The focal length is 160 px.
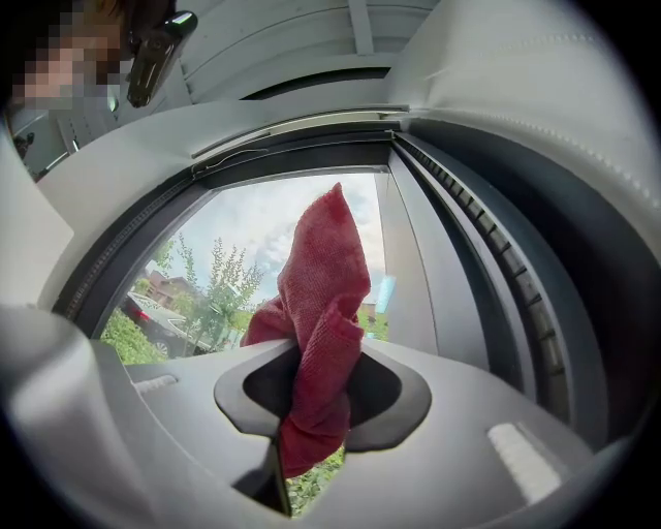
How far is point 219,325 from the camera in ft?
8.82

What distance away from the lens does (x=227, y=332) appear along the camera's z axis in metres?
2.75

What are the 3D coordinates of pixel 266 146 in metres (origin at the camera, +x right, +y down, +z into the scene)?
(-0.168, -0.308, 0.339)

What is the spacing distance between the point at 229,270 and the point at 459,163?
3465 mm

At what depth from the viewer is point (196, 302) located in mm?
2406

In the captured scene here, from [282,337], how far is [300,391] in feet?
0.12

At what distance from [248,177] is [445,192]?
533 mm

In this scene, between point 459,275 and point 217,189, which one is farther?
point 217,189

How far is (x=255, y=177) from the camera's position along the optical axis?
434 millimetres

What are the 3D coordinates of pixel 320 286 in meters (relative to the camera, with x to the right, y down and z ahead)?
(-0.005, 0.013, 0.085)

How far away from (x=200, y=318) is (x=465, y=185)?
3.73m

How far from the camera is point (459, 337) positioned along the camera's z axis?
0.223ft

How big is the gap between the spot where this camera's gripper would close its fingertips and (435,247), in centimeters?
11.3

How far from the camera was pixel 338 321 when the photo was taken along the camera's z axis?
0.233ft

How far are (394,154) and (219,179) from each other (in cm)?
54.1

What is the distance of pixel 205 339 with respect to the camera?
2.51 metres

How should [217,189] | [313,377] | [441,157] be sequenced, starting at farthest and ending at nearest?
[217,189] → [441,157] → [313,377]

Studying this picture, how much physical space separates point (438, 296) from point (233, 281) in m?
3.46

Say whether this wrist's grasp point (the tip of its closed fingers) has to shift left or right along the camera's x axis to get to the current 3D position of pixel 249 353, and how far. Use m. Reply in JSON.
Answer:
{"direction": "left", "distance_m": 0.034}

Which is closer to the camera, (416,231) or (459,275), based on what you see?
(459,275)

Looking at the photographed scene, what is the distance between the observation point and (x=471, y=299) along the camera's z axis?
0.06 m

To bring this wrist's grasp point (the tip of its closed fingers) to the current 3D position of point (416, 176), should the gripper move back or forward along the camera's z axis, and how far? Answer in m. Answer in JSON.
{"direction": "forward", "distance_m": 0.051}

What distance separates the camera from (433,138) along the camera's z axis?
15.1cm

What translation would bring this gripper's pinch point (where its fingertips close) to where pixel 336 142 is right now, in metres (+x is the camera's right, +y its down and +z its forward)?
(0.020, -0.327, 0.197)

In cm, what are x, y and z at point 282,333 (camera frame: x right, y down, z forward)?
(-3.2, 4.7, 9.5)

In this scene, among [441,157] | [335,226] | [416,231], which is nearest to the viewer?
[335,226]

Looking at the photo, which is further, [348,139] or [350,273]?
[348,139]
